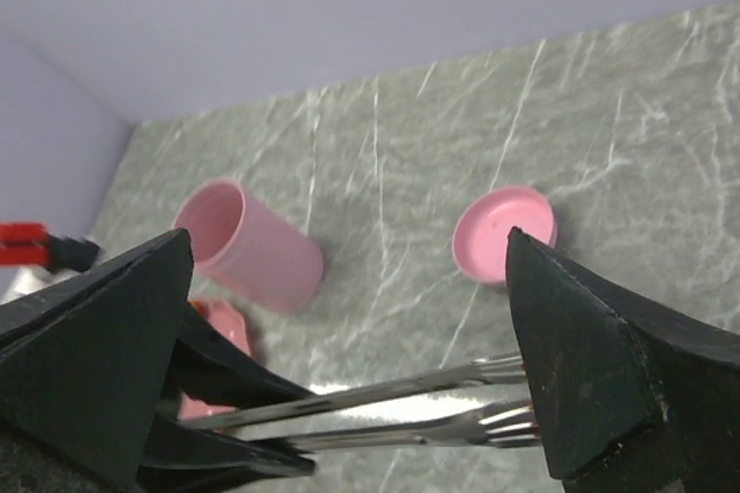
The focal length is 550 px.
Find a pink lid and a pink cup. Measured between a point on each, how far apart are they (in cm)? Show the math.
Pink lid: at (511, 207), depth ≈ 59.6 cm
Pink cup: at (250, 252), depth ≈ 58.1 cm
Difference in the image plane ≈ 28.4 cm
Depth difference = 59.6 − 58.1 = 1.5 cm
Distance = √(difference in the image plane² + depth difference²) = √(28.4² + 1.5²) = 28.4 cm
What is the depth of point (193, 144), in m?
0.95
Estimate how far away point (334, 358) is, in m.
0.61
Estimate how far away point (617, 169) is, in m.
0.57
